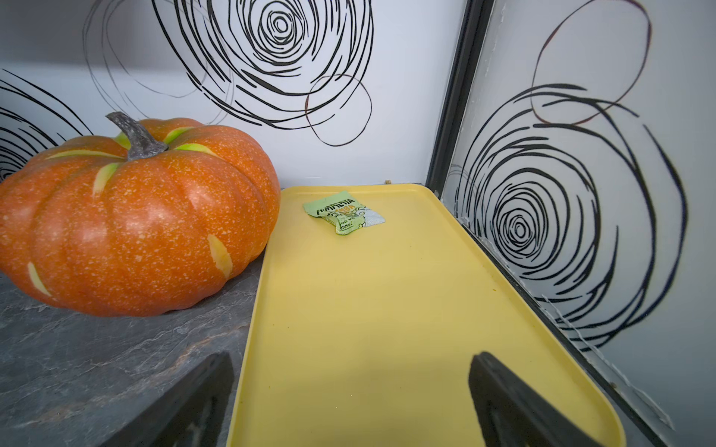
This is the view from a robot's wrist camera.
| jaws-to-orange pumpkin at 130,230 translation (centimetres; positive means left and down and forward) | 15, -1, 9 |
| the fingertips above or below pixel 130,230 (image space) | below |
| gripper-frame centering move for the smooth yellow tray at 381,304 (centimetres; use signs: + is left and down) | -3, 10 |
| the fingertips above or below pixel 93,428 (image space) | above |
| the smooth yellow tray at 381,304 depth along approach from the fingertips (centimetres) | 13 |
